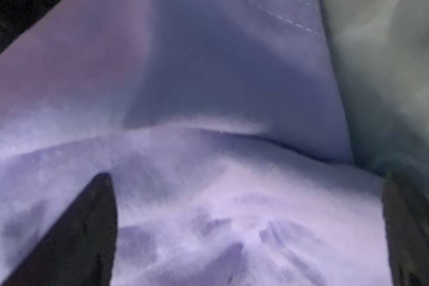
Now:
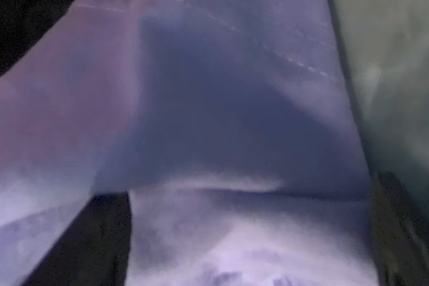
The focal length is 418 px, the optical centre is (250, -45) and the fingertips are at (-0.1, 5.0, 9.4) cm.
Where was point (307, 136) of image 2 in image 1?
[294, 86]
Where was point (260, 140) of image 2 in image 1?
[254, 89]
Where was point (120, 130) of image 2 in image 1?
[135, 74]
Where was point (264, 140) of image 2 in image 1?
[258, 89]
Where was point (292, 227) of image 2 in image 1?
[279, 175]
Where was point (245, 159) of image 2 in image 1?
[241, 105]
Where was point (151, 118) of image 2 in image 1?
[162, 65]
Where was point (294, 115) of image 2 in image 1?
[283, 67]
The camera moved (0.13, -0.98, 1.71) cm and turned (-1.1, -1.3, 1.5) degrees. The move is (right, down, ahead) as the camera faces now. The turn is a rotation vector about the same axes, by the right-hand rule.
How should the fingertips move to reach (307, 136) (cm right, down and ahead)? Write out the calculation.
Match in image 1: (294, 86)
Lens distortion: small
Without the rotation = (294, 86) rotated by (1.1, 1.3, -1.5) degrees = (307, 76)
Shift in y = 76 - 136 = -60 px
Pixels from centre = 76 - (-45) = 121 px
Depth = (focal length · move down - pixels from centre · move ahead) / shift = (418 · (-0.98) - 121 · 1.71) / (-60) = (-409.64 - 206.91) / (-60) = -616.55 / (-60) = 10.3 cm
Right of the camera ≈ 1.4 cm
Down from the camera ≈ 4.2 cm
Offset = (right, down, depth) - fingertips = (1.4, 4.2, 10.3) - (-0.1, 5.0, 9.4) = (1.5, -0.8, 0.9) cm
Between the fingers? maybe
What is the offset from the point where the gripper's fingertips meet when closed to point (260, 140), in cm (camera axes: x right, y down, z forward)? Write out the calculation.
Match in image 1: (254, 89)
Lens distortion: small
Without the rotation = (254, 89) rotated by (1.1, 1.3, -1.5) degrees = (267, 80)
Shift in y = 80 - 140 = -60 px
Pixels from centre = 80 - (-45) = 125 px
Depth = (focal length · move down - pixels from centre · move ahead) / shift = (418 · (-0.98) - 125 · 1.71) / (-60) = (-409.64 - 213.75) / (-60) = -623.39 / (-60) = 10.4 cm
Right of the camera ≈ 0.2 cm
Down from the camera ≈ 4.3 cm
Offset = (right, down, depth) - fingertips = (0.2, 4.3, 10.4) - (-0.1, 5.0, 9.4) = (0.3, -0.7, 1.0) cm
Between the fingers? maybe
